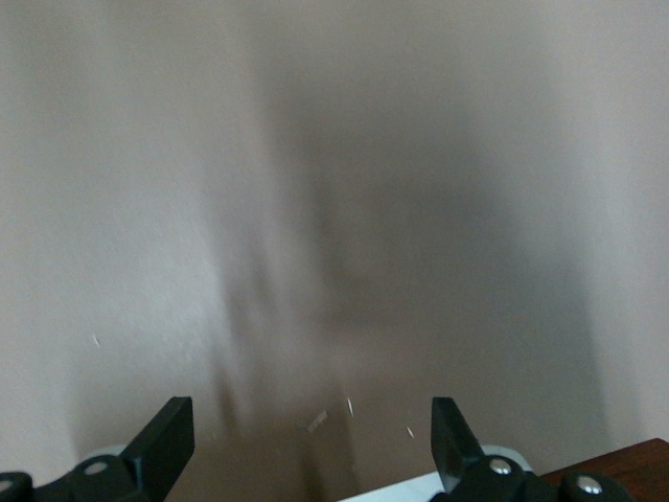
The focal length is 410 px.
Query: Compute the norm of the vector from the spot at pixel <195, 362> to the spot at pixel <96, 279>. Use m. A rough figure will do.
Result: 0.08 meters
Query: does the spot at pixel <331, 276> sit further than 0.6 meters away from the lens
Result: no
Query: need distance the spot at pixel <292, 472> to the spot at pixel <581, 294>
Use m. A rough figure will do.
Result: 0.24 meters
Query: Please estimate how far the spot at pixel <331, 276> lies from the spot at pixel <566, 212>. Use m. A rough figure will do.
Result: 0.18 meters
Query: Can you see whether the spot at pixel <566, 212> or the spot at pixel <96, 279> is farther from the camera?
Result: the spot at pixel <566, 212>
